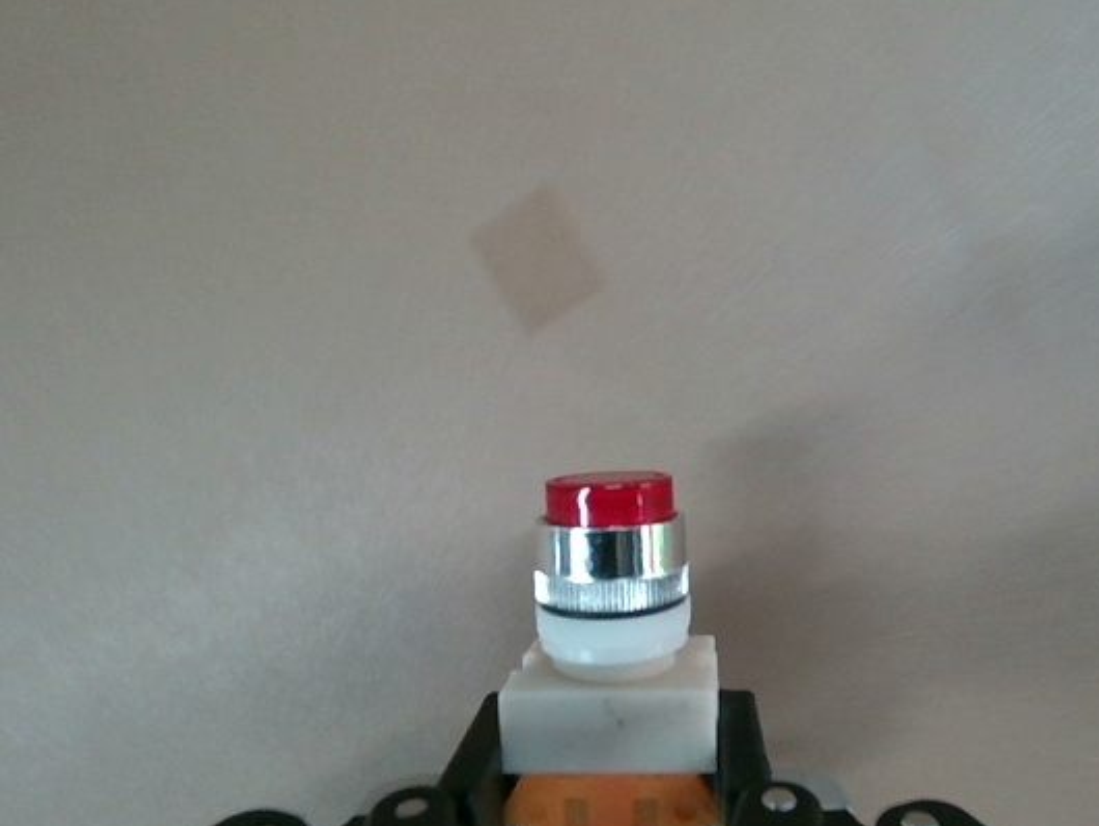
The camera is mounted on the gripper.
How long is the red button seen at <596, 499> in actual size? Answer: 2.3 centimetres
